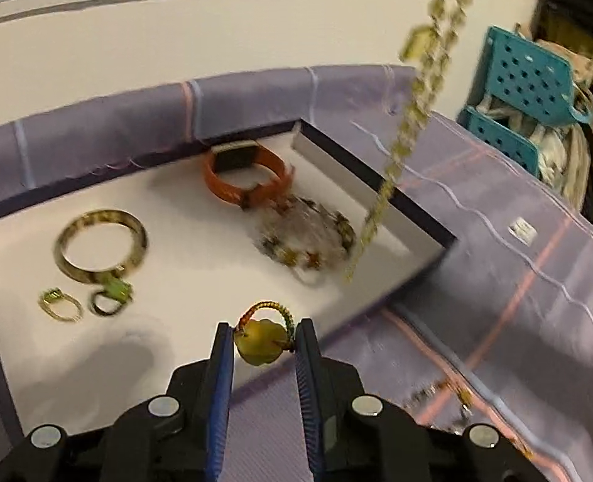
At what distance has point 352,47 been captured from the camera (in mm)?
485

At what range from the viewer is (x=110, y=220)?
0.25m

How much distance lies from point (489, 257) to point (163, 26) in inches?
14.25

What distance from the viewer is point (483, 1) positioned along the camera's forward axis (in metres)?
0.64

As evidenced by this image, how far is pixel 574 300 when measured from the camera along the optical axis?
29.4 centimetres

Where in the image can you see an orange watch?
(245, 176)

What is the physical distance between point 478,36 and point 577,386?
769 mm

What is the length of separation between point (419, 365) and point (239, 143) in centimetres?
22.1

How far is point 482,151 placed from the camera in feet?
1.54

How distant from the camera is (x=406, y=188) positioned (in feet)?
1.19

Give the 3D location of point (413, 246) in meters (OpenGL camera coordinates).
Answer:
(0.094, -0.004, -0.297)

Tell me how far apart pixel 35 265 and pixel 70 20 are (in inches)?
7.95

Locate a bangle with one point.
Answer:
(100, 245)

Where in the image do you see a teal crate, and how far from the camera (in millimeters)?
[531, 88], 713 millimeters

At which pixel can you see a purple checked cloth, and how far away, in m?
(512,283), 0.295 m

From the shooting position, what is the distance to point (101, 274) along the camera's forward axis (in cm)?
21.0

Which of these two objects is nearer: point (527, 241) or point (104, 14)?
point (104, 14)

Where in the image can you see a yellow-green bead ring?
[261, 339]

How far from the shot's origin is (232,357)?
0.10 meters

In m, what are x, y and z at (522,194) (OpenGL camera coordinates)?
(0.279, 0.056, -0.413)

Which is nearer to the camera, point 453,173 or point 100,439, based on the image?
point 100,439

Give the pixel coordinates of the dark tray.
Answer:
(397, 201)

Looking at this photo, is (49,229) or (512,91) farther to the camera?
(512,91)
